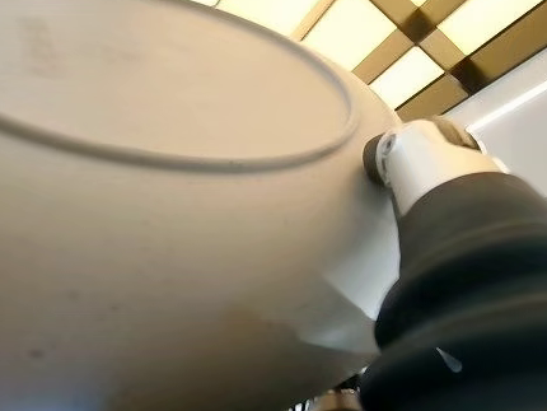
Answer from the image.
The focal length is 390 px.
<question>Check whether the distance from the camera to the white plate at (122, 229) is below 30 mm. Answer yes or no.</question>
<answer>no</answer>
<question>Please determine how far apart the point at (144, 278) and the point at (55, 306) are.</question>
<answer>~14 mm</answer>
<question>Estimate depth: the point at (262, 373).</question>
<answer>~77 mm</answer>
<question>If you measured straight from the point at (150, 299) to the white plate at (122, 229) with a ruler, what would you get?</question>
<answer>~13 mm</answer>
<question>Calculate the distance from the point at (193, 376) to the point at (36, 250).</question>
<answer>~34 mm</answer>
